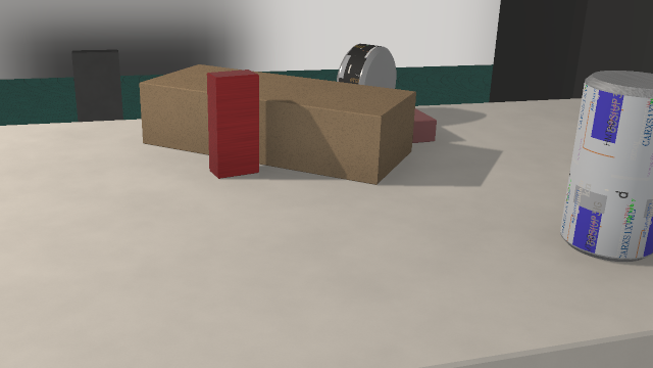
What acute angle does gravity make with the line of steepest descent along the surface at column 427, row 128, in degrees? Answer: 0 deg
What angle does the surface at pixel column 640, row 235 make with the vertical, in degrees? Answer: 0 deg
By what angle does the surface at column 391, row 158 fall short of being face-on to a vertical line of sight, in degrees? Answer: 90 deg
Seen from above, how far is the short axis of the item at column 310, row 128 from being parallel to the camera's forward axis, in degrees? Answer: 23 deg
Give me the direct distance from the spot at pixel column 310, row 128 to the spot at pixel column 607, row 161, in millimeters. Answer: 255 mm
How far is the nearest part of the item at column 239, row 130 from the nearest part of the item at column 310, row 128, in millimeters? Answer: 7 mm
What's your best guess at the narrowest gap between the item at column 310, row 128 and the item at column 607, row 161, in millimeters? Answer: 160 mm
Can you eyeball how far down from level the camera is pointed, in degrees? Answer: 21 deg
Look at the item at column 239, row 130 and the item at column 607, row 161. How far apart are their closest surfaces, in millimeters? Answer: 262 mm
